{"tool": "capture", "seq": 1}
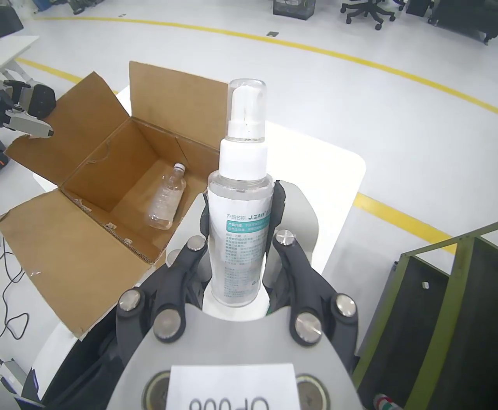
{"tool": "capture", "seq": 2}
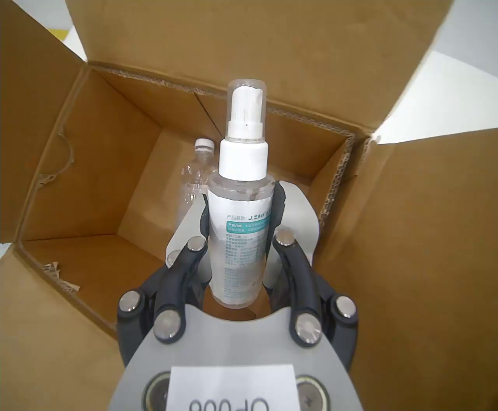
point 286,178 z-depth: 0.29 metres
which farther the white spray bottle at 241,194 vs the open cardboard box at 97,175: the open cardboard box
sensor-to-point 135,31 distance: 0.15 metres
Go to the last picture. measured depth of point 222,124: 0.22 metres
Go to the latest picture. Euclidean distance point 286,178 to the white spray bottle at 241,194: 0.21 metres
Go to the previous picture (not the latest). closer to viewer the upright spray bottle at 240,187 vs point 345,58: the upright spray bottle at 240,187
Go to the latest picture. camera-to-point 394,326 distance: 0.07 metres
